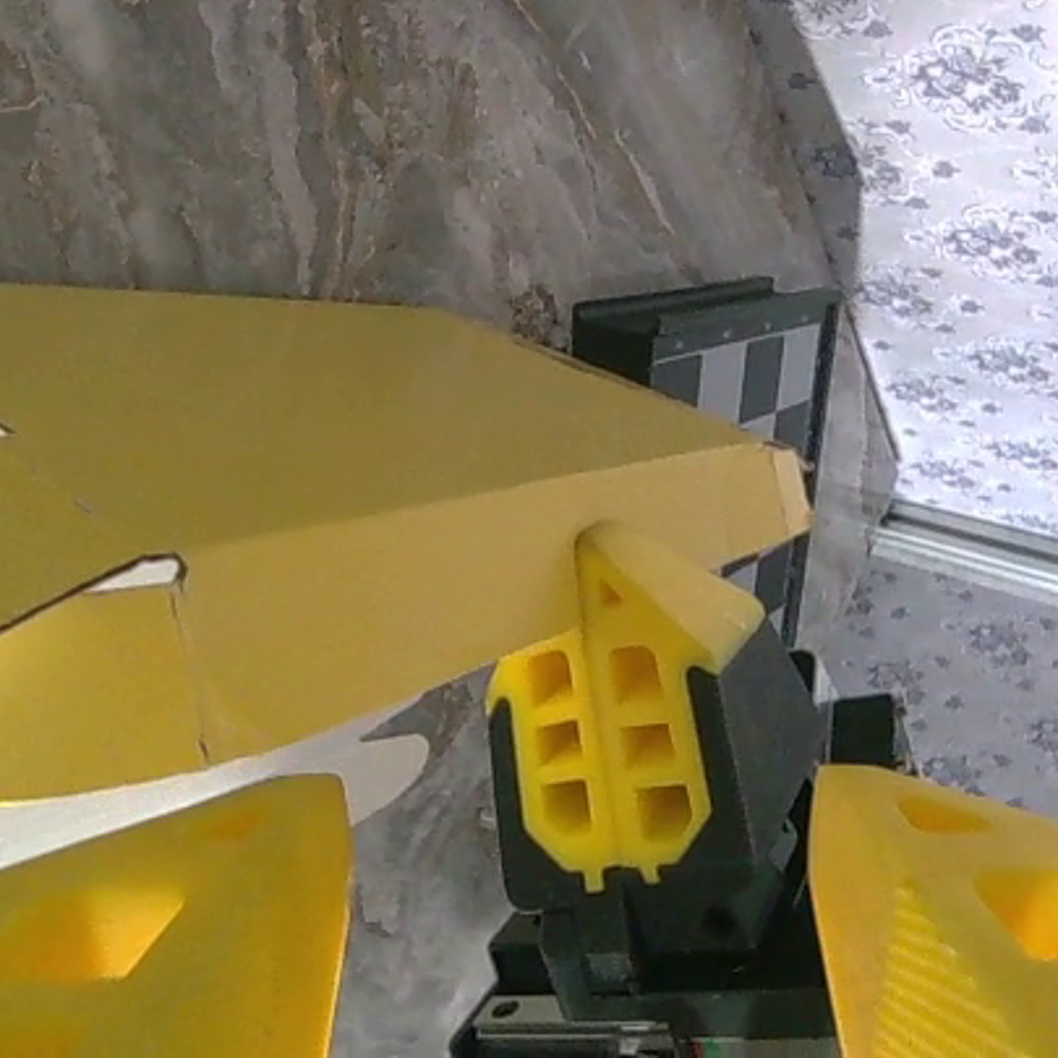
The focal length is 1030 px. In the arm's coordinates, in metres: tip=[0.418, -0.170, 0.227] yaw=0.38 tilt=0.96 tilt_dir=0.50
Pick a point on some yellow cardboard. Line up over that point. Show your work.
Yellow cardboard: pixel (367, 481)
Going straight down, the gripper lands at: (124, 597)
Offset right in the image ≈ 0.051 m
Offset up in the image ≈ -0.003 m
Image right, in the arm's axes = (cos(yaw), sin(yaw)) = (cos(0.38), sin(0.38)) = (0.929, 0.371)
Image up, in the arm's axes = (-sin(yaw), cos(yaw)) = (-0.371, 0.929)
Move = offset right * image right + offset up * image up = 0.051 * (0.929, 0.371) + (-0.003) * (-0.371, 0.929) = (0.048, 0.016) m
New position = tip + move = (0.418, -0.170) + (0.048, 0.016) = (0.466, -0.154) m
Length of the move = sqrt(0.048^2 + 0.016^2) = 0.051 m
Lined up before the move (within 0.02 m)? 0.051 >= 0.02, so no
